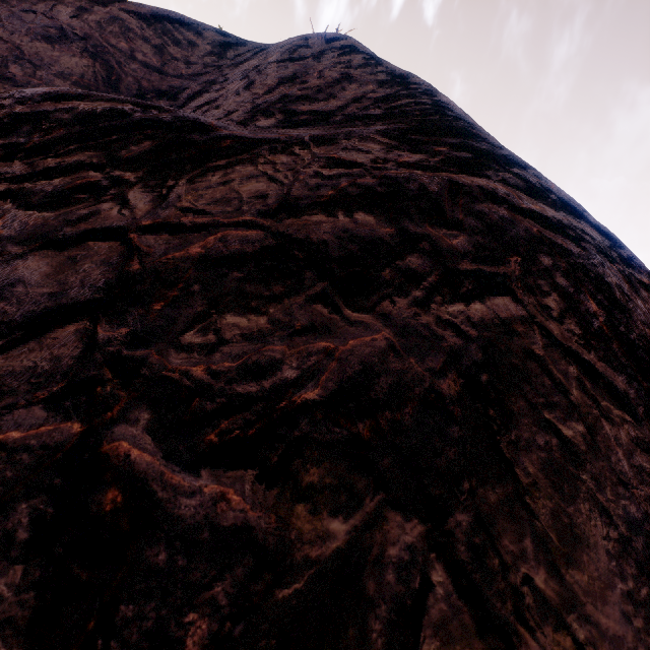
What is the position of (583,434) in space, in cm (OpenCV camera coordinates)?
(86, 36, 108)

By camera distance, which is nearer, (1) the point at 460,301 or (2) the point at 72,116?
(1) the point at 460,301

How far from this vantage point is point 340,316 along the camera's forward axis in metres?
1.18

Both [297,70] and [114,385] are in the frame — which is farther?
[297,70]

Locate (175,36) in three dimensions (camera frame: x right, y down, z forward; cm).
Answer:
(-413, -796, 895)

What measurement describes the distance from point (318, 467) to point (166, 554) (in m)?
0.35

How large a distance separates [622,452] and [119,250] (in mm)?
1989

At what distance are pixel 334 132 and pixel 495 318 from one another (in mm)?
2426

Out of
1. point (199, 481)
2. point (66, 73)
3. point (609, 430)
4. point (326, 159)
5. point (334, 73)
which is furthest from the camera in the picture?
point (66, 73)

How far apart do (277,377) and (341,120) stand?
4460mm

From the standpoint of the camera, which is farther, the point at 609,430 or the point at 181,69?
the point at 181,69

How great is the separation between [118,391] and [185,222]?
893mm

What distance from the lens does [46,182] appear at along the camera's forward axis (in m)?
1.71

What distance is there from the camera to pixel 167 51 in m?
8.66

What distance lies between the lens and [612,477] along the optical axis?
101cm

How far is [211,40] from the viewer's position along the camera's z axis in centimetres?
934

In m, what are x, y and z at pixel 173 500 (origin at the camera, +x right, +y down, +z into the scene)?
(-0.32, 0.37, 0.69)

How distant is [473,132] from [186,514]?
413 cm

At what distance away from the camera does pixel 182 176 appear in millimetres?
1832

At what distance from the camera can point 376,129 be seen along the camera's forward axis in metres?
3.12

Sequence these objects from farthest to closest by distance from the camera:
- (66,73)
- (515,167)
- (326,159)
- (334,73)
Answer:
(66,73) > (334,73) > (515,167) > (326,159)

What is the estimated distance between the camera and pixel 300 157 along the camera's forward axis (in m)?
2.19

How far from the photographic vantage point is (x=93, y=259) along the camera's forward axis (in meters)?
1.27
